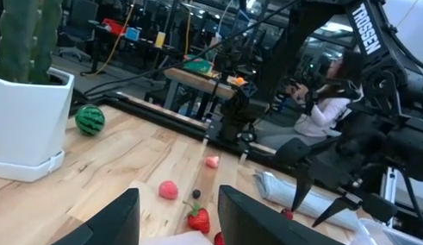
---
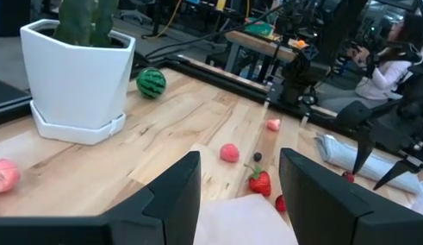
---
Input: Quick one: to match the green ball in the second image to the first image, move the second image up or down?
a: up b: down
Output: b
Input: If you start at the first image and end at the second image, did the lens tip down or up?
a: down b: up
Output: a
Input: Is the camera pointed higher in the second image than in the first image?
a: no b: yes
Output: a
